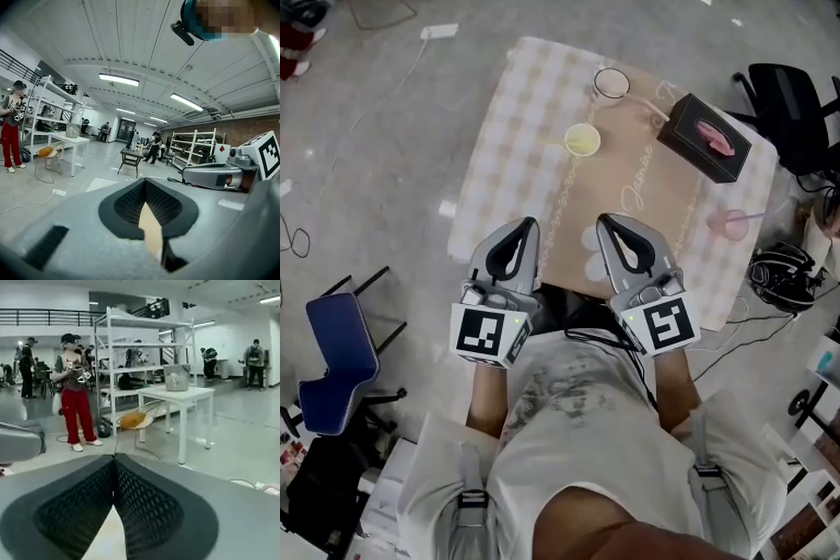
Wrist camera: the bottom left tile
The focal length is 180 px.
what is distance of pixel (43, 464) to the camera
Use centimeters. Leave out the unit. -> 202.9
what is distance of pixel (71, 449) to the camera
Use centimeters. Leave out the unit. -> 243.2
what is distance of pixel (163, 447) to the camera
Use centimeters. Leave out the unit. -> 242.0
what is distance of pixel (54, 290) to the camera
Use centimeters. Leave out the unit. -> 527.0
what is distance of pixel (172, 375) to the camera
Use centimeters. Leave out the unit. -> 212.1
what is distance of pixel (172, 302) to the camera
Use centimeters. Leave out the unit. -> 364.8
